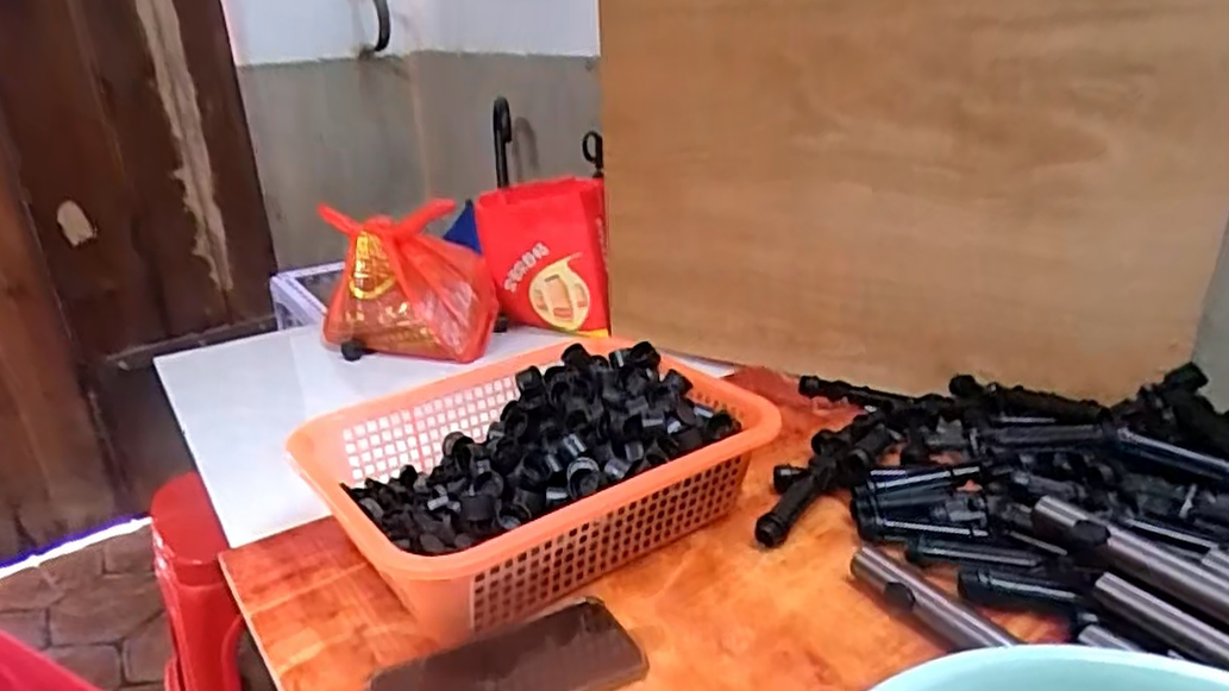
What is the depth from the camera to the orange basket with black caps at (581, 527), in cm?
65.6
